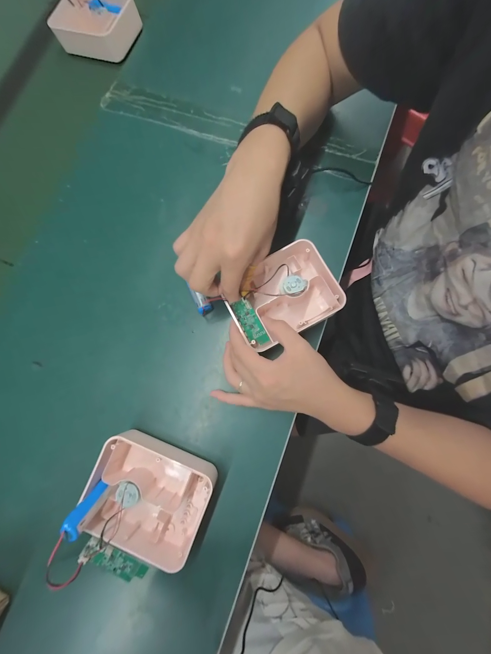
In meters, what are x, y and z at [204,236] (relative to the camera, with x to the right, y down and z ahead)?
(-0.039, -0.088, 0.266)

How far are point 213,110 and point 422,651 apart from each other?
4.255 feet

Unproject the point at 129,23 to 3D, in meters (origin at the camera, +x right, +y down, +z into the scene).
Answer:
(-0.192, -0.505, 0.453)

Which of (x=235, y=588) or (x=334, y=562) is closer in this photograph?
(x=235, y=588)

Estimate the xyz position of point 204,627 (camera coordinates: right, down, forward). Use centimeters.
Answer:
(-4.3, 31.9, 30.4)

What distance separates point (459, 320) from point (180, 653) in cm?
47.6

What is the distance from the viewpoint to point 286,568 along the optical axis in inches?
23.88

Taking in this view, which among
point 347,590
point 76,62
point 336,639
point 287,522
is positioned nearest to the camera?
point 336,639

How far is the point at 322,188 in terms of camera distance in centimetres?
39.3

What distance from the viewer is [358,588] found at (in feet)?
2.02

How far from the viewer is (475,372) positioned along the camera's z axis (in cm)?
32.2

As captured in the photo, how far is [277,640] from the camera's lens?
0.44m

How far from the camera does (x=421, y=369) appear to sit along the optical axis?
0.39 m

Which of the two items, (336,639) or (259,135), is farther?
(336,639)

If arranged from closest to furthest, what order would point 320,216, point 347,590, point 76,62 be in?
point 320,216 → point 76,62 → point 347,590

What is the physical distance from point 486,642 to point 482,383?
93.3 cm

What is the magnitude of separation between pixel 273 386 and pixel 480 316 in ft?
0.77

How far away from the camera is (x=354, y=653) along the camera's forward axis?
0.42 meters

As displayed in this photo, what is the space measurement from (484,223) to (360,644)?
0.63 meters

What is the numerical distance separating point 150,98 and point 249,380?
18.40 inches

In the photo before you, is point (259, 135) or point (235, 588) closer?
point (259, 135)

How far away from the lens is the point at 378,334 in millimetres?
462

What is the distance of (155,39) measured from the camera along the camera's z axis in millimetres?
481
